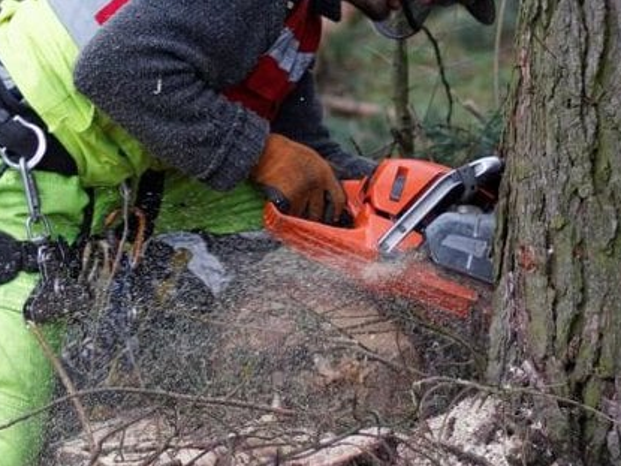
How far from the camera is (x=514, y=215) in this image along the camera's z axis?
662 cm

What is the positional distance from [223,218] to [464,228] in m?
1.17

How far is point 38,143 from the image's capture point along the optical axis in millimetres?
7690

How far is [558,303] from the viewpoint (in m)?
6.37

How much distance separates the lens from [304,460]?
20.3ft

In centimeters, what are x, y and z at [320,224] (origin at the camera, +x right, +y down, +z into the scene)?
(3, -2, 805)

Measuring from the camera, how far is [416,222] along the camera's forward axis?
307 inches

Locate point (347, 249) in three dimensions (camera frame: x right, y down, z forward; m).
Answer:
(0.09, 0.04, 7.85)

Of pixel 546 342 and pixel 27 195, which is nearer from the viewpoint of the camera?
pixel 546 342

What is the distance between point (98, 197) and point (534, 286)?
1.93 metres

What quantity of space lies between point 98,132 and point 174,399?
127cm

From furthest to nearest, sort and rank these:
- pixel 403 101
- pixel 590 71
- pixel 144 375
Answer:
pixel 403 101, pixel 144 375, pixel 590 71

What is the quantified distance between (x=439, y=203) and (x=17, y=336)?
3.63 feet

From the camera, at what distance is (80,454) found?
6855 millimetres

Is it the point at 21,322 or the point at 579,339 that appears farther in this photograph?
the point at 21,322

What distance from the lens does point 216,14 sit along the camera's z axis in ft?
24.2

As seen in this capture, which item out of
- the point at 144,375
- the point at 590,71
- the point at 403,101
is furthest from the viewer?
the point at 403,101

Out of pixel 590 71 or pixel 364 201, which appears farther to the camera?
pixel 364 201

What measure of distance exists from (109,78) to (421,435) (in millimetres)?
1422

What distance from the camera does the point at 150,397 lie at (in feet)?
23.4

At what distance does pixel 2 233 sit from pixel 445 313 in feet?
3.63

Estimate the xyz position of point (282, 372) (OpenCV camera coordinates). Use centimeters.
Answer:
(-7, 34, 756)

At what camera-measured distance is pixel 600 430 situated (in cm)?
634
